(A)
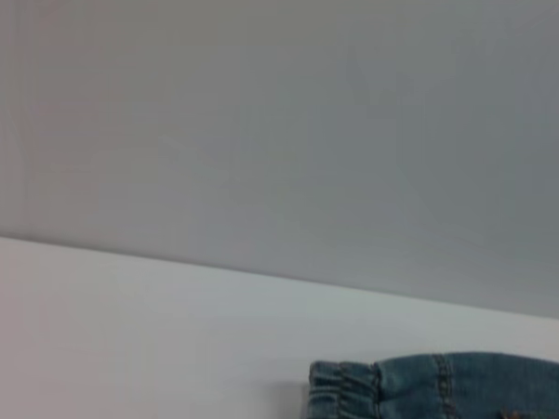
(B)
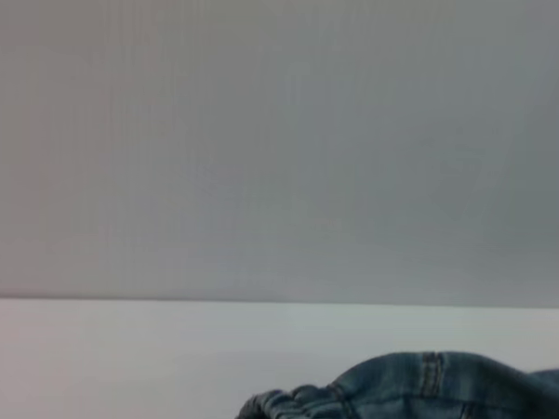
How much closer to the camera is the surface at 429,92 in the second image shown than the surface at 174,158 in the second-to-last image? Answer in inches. 2.5 in
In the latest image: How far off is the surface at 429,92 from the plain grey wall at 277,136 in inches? 4.0 in
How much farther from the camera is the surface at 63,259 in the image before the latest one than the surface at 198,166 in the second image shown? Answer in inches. 2.4 in
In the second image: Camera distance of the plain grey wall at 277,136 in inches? 14.8 in
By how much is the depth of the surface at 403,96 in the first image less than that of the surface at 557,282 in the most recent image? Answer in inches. 3.4 in
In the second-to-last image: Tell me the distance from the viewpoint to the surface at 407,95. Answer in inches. 15.6 in
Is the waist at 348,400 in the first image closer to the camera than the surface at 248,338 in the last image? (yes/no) Yes
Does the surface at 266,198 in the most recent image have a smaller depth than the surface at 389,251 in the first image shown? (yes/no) Yes
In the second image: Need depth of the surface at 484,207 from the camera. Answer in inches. 16.9 in
